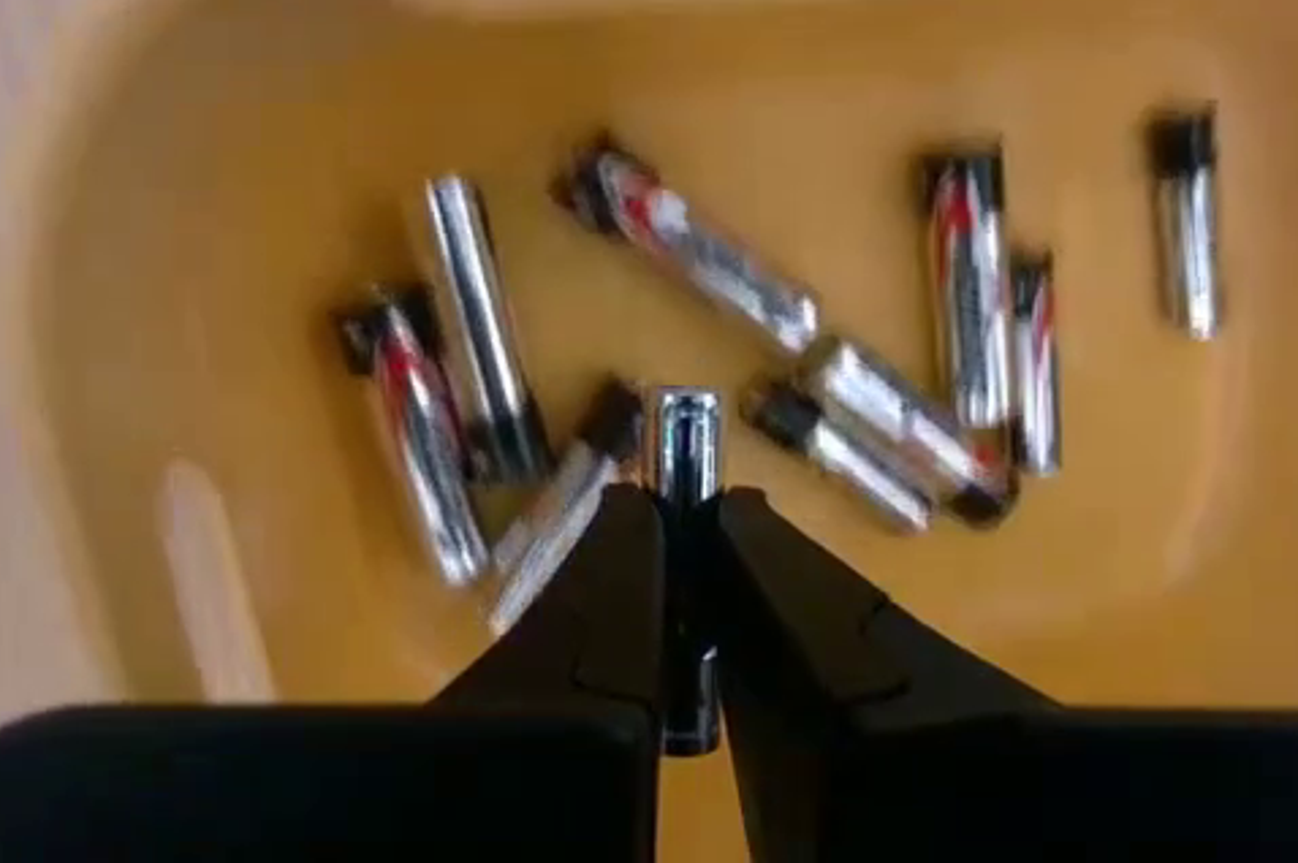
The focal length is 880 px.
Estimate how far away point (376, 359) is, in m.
0.147
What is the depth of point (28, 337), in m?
0.140
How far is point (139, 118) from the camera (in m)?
0.136
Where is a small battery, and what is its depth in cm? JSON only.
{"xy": [1179, 134], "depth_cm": 16.7}
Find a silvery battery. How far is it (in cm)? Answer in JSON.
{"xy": [386, 332], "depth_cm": 14.6}
